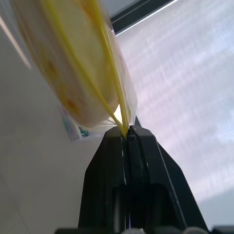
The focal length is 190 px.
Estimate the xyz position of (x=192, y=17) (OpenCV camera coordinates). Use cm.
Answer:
(26.7, -35.0, 68.3)

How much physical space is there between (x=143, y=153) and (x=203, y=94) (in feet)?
2.321

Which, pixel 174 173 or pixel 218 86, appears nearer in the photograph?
pixel 174 173

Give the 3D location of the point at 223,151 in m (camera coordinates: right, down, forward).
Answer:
(0.376, 0.124, 0.691)

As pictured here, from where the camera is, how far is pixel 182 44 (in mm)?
711

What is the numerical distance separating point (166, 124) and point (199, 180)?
23.7 centimetres

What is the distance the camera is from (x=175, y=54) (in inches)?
28.38

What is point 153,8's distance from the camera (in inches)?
25.83

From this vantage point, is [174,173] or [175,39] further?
[175,39]

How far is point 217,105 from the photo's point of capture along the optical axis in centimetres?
69.2

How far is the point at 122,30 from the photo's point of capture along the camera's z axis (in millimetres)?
685

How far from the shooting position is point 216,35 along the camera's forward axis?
67.2 cm

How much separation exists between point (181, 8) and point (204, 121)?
41.7 centimetres

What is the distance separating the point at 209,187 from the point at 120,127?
2.457ft

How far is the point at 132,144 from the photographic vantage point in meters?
0.075

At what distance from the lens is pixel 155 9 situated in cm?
66.1

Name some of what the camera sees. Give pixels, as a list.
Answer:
- orange snack (74, 63)
